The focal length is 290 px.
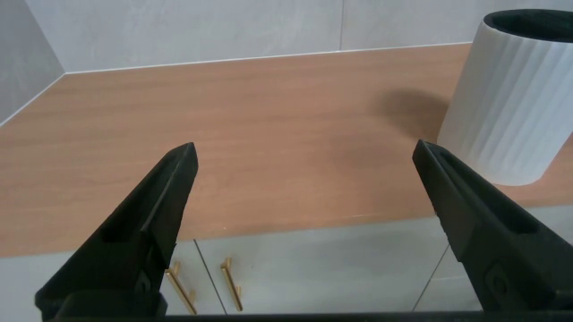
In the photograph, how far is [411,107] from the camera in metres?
0.59

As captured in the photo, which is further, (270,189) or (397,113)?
(397,113)

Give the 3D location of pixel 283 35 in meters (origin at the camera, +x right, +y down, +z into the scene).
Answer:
(-0.008, -0.352, 0.786)

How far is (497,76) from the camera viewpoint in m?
0.35

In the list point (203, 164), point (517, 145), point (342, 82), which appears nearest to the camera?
point (517, 145)

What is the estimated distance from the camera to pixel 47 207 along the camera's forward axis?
414mm

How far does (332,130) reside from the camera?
536 millimetres

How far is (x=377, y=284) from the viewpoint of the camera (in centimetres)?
55.1

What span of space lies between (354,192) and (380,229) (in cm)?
6.5

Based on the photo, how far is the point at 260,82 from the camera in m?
0.69

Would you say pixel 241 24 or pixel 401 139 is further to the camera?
pixel 241 24

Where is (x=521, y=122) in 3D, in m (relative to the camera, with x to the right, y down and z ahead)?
(0.292, -0.052, 0.352)

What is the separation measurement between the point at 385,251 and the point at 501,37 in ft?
1.09

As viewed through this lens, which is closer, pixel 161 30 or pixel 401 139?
pixel 401 139

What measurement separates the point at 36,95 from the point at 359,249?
82.2 centimetres

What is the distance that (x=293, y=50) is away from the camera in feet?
2.68

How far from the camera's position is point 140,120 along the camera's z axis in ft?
1.92

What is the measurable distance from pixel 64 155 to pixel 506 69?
68.7 centimetres

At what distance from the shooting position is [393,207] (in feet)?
1.29

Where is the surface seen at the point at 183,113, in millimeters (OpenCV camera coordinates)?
(-216, -106, 601)

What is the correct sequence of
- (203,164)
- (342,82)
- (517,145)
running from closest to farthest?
(517,145)
(203,164)
(342,82)

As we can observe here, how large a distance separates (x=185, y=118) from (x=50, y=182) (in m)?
0.25

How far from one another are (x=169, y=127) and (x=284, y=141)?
230 millimetres
